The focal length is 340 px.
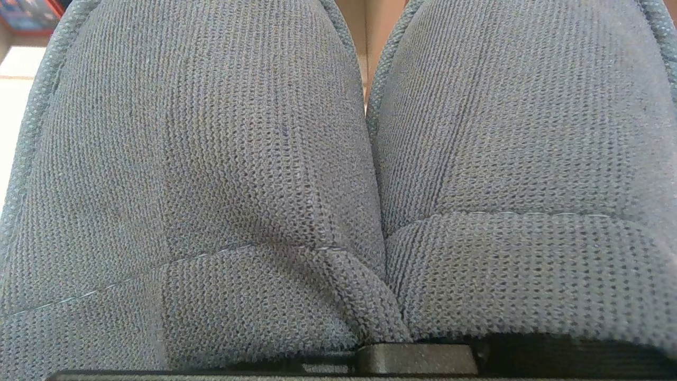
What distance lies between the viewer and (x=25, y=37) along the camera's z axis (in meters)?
0.73
